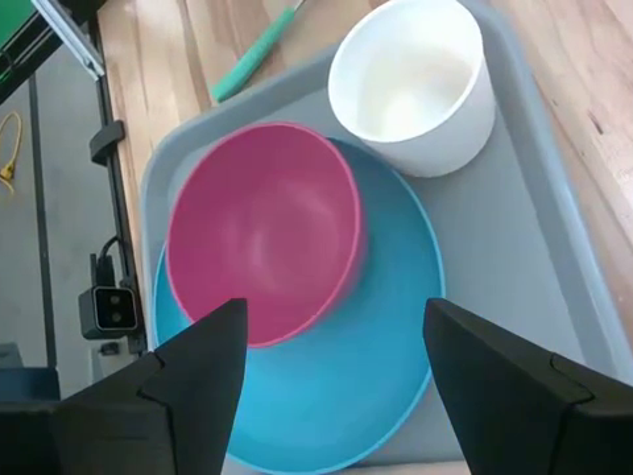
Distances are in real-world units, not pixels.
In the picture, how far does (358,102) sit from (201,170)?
0.410 ft

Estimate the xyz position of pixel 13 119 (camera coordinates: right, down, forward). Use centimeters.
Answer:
(-175.1, -68.4, 238.5)

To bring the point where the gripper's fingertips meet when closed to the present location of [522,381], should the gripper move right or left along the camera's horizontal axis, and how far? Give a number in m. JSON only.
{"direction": "right", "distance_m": 0.027}

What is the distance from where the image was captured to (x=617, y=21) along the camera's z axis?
0.28 m

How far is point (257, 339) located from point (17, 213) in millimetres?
2484

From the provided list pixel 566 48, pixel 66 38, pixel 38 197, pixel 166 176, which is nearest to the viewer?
pixel 566 48

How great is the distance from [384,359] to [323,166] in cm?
13.9

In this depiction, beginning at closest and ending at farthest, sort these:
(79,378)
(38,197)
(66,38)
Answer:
(66,38) < (79,378) < (38,197)

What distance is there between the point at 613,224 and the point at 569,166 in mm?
44

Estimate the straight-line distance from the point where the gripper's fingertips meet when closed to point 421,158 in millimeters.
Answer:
180

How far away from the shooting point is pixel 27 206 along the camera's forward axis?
2164 millimetres

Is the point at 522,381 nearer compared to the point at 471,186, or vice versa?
the point at 522,381

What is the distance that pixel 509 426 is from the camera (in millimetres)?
72

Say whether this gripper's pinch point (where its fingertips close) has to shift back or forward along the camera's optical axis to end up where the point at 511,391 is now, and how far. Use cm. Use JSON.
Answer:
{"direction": "back", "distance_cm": 3.7}

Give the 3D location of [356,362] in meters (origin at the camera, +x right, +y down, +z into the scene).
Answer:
(0.029, 0.090, 0.310)

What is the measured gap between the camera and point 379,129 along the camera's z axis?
286mm

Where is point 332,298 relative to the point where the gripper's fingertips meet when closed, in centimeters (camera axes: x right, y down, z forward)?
(0.4, 1.5, 13.4)

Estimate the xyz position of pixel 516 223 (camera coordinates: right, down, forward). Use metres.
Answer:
(0.129, -0.009, 0.283)

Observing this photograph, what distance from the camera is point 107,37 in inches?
21.48

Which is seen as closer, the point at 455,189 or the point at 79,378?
the point at 455,189

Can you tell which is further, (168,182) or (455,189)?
(168,182)

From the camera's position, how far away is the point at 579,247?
25.5 centimetres

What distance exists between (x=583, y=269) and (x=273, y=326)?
0.622 ft

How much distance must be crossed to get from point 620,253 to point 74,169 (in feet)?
7.33

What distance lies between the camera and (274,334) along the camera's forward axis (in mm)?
266

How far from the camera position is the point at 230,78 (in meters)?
0.42

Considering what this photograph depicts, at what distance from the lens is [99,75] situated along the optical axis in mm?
537
